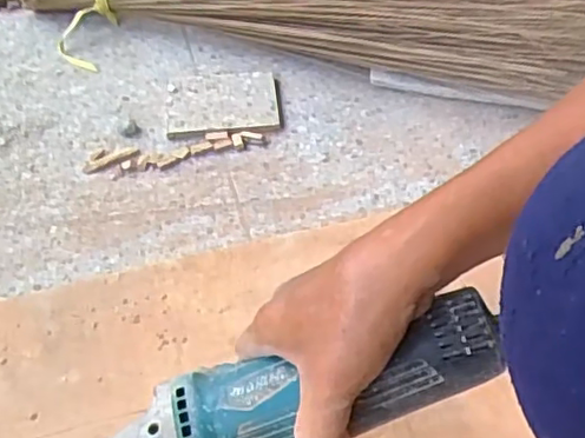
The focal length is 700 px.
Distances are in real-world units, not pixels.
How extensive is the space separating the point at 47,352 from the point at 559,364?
436 mm

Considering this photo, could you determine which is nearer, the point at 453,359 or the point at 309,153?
the point at 453,359

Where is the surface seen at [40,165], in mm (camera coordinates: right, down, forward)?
(-232, -49, 665)

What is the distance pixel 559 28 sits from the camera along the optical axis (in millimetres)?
650

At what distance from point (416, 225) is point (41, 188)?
41.9 centimetres

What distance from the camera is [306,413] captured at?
360 millimetres

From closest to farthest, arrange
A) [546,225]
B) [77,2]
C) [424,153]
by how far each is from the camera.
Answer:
1. [546,225]
2. [424,153]
3. [77,2]

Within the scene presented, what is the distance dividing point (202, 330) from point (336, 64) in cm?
32.8

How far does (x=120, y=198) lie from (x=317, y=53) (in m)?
0.246

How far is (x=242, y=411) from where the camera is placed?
38.5 cm

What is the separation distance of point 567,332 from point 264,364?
24.1 centimetres

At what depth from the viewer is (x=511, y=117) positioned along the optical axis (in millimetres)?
695

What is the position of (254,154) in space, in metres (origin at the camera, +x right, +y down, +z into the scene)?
(-0.036, -0.060, 0.672)

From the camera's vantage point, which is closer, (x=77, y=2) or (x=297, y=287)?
(x=297, y=287)

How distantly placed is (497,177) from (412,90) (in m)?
0.389

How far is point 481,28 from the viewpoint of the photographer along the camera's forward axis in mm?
662

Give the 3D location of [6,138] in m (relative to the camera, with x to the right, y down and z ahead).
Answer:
(-0.270, -0.076, 0.685)

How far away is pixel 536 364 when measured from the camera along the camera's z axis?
0.642ft

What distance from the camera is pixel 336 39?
0.700 metres

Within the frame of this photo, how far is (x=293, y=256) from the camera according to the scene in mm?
589

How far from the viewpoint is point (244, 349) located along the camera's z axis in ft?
1.349

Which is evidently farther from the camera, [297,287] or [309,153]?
[309,153]

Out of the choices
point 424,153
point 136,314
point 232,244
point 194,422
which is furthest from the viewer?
point 424,153
